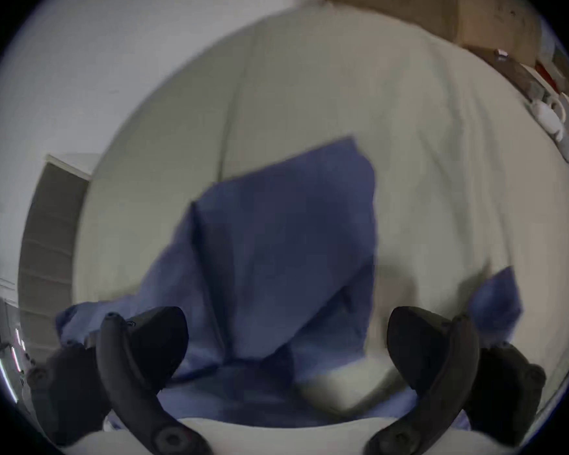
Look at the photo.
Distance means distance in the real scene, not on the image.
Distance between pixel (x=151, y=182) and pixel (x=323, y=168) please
200 mm
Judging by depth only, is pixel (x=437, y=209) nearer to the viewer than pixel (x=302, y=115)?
Yes
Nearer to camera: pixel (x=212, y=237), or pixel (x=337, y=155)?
Pixel (x=337, y=155)
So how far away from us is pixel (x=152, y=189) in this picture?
177 mm
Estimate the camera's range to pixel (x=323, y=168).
109 mm
